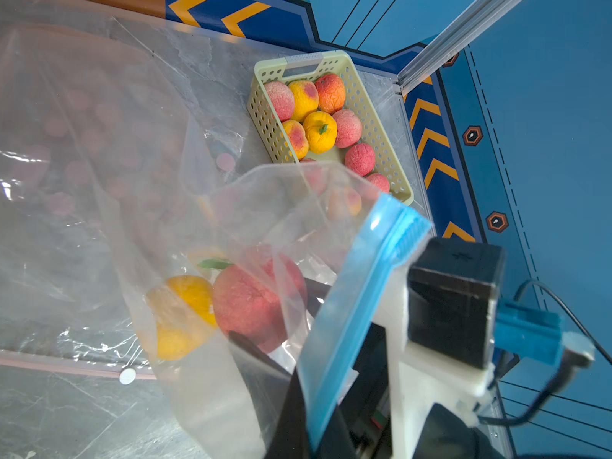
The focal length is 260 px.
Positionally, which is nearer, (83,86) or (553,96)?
(83,86)

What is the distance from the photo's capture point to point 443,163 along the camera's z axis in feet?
2.182

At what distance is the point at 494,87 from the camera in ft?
1.791

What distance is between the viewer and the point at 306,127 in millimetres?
451

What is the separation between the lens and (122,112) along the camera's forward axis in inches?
14.11

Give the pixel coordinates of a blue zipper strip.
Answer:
[365, 285]

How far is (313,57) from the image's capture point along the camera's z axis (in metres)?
0.435

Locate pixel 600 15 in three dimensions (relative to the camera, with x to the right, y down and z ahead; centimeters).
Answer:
(48.6, -33.0, 40.6)

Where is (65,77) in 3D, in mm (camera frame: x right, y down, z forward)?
(-311, -185, 337)

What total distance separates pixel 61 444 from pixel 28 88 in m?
0.384

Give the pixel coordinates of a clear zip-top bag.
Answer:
[230,223]

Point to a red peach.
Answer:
(254,306)

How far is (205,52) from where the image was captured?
0.434 m

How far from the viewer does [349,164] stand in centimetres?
49.8

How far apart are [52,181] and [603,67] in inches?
32.48

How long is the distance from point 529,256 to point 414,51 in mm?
525

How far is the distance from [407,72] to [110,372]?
0.844 metres

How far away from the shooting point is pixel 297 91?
43.8 centimetres

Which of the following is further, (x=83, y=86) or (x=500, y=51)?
(x=500, y=51)

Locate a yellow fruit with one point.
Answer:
[182, 314]
